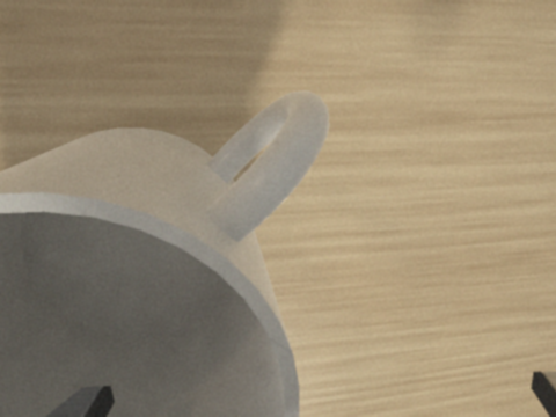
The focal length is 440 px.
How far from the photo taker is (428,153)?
0.611 feet

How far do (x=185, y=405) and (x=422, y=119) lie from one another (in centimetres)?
13.9

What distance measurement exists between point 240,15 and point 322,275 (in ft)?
0.359

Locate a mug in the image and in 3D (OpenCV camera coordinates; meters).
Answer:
(119, 284), at (-0.062, 0.030, 0.178)

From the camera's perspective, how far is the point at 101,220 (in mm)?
170

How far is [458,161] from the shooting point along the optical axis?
189mm

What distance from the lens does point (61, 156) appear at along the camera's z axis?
0.332 feet

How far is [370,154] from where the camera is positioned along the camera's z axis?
0.183 metres

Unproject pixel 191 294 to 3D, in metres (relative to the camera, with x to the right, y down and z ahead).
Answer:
(-0.035, 0.035, 0.183)

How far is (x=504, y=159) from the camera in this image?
19.2 cm

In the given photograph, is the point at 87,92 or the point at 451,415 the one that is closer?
the point at 87,92

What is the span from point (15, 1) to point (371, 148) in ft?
0.445

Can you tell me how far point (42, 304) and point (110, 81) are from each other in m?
0.086

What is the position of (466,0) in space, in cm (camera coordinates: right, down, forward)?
(7.4, -8.2, 17.1)

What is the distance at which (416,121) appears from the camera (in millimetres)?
182

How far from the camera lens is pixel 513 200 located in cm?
19.9
